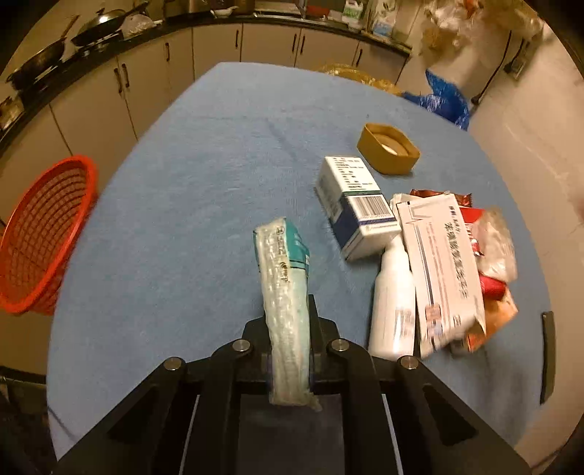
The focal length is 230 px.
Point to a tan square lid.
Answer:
[389,148]

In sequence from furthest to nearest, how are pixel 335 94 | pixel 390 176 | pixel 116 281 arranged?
pixel 335 94 → pixel 390 176 → pixel 116 281

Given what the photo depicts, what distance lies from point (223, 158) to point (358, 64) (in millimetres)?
1484

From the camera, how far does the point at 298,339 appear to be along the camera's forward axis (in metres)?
0.074

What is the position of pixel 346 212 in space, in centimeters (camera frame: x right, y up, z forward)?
(3.9, 2.1, 15.1)

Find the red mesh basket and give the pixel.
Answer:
(44, 234)

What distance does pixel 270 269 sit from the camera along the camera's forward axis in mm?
86

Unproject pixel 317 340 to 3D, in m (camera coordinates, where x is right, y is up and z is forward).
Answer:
(0.010, -0.037, 0.080)

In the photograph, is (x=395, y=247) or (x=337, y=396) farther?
(x=395, y=247)

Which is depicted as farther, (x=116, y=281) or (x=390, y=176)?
(x=390, y=176)

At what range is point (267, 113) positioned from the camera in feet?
0.827

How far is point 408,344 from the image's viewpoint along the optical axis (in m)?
0.114

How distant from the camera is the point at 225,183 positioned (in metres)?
0.182

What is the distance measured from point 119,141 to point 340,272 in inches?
43.63

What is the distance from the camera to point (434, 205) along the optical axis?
148mm

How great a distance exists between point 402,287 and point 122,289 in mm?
192

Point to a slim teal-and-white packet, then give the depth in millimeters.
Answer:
(283, 278), 83 millimeters

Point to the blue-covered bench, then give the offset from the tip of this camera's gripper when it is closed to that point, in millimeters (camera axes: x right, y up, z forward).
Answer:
(204,154), offset (-84, 122, 67)

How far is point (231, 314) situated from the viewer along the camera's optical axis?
131 mm

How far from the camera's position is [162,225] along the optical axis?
0.152 m

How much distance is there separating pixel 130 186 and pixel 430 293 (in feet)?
0.872
